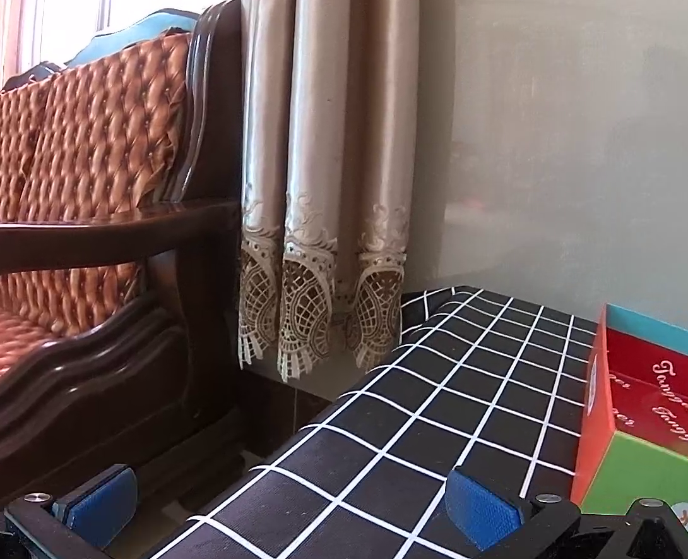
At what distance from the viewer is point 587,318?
553 mm

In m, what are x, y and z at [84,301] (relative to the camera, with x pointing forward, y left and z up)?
(0.670, 0.408, -0.024)

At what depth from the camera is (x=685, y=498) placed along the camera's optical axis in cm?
14.8

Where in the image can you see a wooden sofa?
(9, 273)

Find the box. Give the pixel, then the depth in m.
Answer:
[672,419], 0.293 m

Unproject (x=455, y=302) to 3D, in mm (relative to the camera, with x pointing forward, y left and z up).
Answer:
(490, -118, -22)

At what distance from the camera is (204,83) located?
1.971 feet

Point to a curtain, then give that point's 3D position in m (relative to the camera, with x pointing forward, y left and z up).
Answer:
(325, 172), at (0.532, 0.019, 0.122)

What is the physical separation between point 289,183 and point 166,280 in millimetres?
220

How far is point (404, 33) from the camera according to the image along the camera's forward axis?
521 millimetres

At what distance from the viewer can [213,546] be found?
160mm

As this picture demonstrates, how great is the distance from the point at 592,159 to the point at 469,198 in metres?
0.174

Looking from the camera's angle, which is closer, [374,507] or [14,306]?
[374,507]

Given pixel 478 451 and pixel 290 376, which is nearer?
pixel 478 451

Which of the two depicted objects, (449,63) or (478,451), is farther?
(449,63)

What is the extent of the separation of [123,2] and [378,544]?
1297 mm

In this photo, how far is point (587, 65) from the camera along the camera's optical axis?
1.625 ft

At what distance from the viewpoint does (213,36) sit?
58.5 centimetres

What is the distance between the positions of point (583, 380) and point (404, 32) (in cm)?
43.4

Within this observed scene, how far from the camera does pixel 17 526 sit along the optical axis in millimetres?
64
